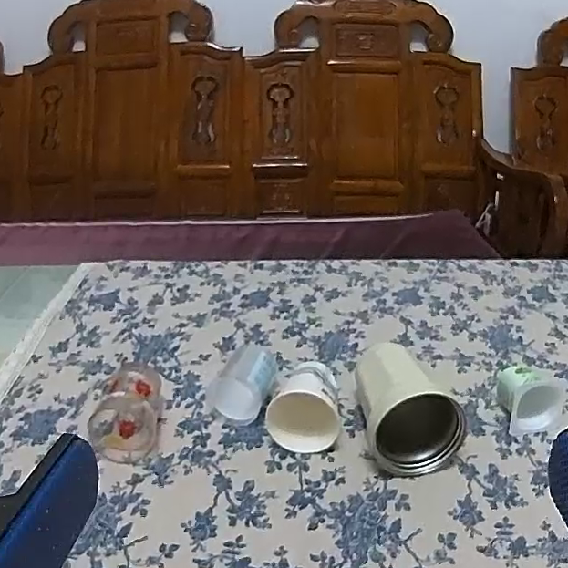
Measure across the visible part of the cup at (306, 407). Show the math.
Actual size ≈ 6.7 cm
Opposite edges: (267, 407), (337, 407)
Apparent size = 337 − 267 = 70 px
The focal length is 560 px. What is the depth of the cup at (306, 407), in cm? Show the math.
Depth = focal length × actual size ÷ apparent size = 560 × 6.7 ÷ 70 = 53.6 cm
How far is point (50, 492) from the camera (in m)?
0.09
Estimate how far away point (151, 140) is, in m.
1.57
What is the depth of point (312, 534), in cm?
43.4
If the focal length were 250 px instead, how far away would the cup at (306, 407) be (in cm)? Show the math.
Depth = focal length × actual size ÷ apparent size = 250 × 6.7 ÷ 70 = 23.9 cm
